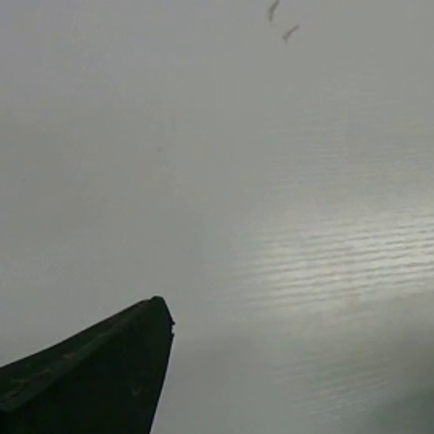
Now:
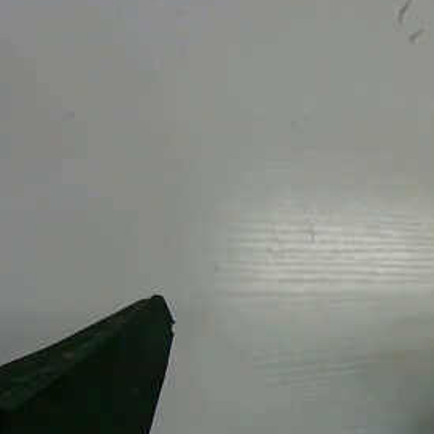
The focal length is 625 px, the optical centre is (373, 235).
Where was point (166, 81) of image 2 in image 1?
[6, 128]
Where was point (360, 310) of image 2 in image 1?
[261, 343]
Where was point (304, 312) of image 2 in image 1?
[196, 354]
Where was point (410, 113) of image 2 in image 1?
[295, 119]
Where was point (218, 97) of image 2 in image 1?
[68, 136]
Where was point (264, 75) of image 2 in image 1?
[118, 104]
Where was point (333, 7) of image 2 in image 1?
[189, 17]
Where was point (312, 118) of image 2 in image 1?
[179, 142]
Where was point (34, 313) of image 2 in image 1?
out of view
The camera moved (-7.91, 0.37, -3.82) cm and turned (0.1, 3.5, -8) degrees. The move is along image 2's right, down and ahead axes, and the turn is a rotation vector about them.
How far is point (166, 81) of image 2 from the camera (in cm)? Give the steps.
Same point in image 1: (6, 128)
Lens distortion: too large to triangulate
Estimated depth ≈ 33.1 cm
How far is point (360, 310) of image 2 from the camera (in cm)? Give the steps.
Same point in image 1: (261, 343)
Lens distortion: small
With the camera's turn undone = (261, 343) rotated by (-0.1, -3.5, 8) degrees = (207, 326)
Disparity in x = 207 - 360 = -153 px
Pixels from centre = 207 - 373 = -166 px
Depth = (focal length · move right - pixels from centre · move ahead) / disparity = (625 · (-7.91) - (-166) · (-3.82)) / (-153) = (-4943.75 - 634.12) / (-153) = -5577.87 / (-153) = 36.5 cm
